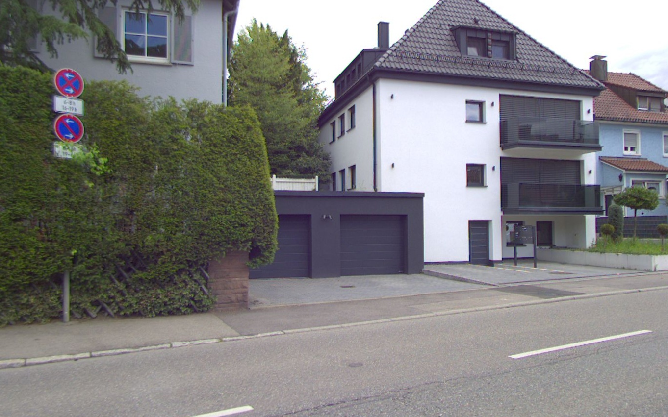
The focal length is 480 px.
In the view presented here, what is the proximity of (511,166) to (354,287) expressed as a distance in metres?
12.3

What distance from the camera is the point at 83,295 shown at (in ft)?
24.1

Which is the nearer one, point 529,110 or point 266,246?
point 266,246

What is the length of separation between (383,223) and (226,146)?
29.5 ft

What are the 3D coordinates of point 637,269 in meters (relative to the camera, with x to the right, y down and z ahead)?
(9.76, 1.88, 15.58)

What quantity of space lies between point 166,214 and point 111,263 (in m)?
1.14

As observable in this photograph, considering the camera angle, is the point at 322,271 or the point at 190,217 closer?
the point at 190,217

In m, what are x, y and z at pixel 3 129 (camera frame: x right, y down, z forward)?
(-4.63, -1.06, 6.73)

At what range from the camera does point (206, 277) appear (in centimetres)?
836

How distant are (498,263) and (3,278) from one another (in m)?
15.3

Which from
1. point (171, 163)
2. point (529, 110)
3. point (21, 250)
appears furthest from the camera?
point (529, 110)

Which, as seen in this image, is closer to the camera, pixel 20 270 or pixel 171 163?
pixel 20 270

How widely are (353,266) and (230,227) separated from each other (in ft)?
28.0

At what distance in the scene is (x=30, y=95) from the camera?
22.8ft

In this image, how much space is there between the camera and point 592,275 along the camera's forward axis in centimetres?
1411

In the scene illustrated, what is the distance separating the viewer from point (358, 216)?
16.5 meters

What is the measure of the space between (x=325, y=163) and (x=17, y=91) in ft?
54.5

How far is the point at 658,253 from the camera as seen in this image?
17.1 m

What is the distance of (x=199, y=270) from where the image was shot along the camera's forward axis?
329 inches

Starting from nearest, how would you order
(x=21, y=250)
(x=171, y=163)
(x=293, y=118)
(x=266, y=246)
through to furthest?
(x=21, y=250)
(x=171, y=163)
(x=266, y=246)
(x=293, y=118)

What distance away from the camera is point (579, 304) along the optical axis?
9438mm

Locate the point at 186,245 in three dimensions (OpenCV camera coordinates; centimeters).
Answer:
(-245, 59, 798)

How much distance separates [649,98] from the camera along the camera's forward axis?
3065cm
